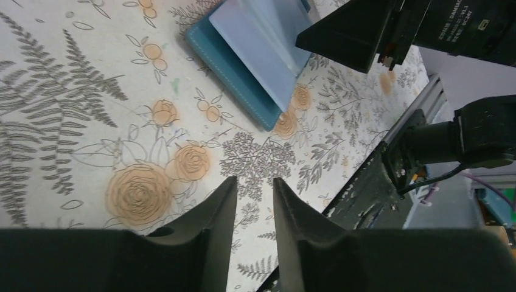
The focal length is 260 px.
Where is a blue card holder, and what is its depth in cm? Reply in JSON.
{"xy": [209, 44], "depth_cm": 20.0}
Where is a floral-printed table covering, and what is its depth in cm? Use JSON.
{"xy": [128, 132], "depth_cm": 16.4}
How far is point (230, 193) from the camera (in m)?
0.120
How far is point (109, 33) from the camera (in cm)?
16.5
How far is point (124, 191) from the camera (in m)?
0.157
